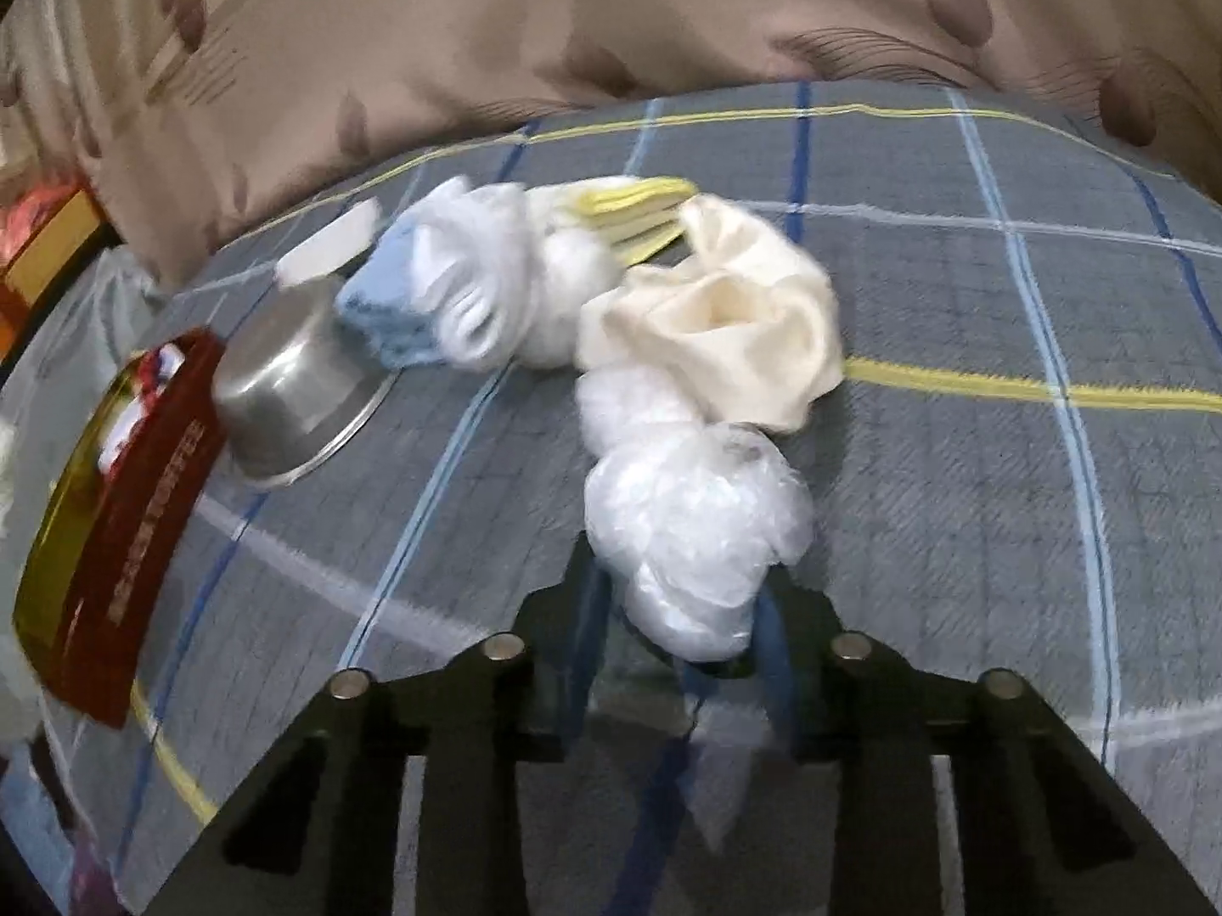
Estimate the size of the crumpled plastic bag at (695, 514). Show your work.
True span ~ 4.9 cm
Edge pixels: (631, 621), (748, 428)
Span in pixels = sqrt((748 - 631)**2 + (621 - 428)**2) = 226 px
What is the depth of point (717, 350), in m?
0.13
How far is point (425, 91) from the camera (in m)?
0.36
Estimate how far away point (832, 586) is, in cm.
12.1
